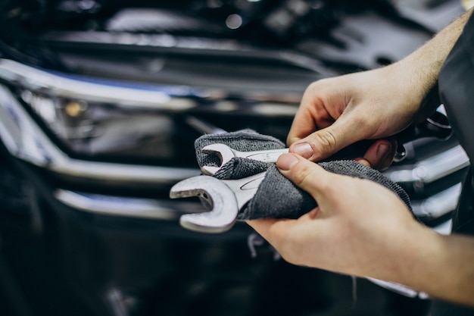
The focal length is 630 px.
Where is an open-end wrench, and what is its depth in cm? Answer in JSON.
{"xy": [217, 200], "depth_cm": 56.0}
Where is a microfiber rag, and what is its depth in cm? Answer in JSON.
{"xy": [273, 181], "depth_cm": 58.8}
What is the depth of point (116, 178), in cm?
81.5
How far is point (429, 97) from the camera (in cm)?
70.0
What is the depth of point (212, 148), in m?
0.635
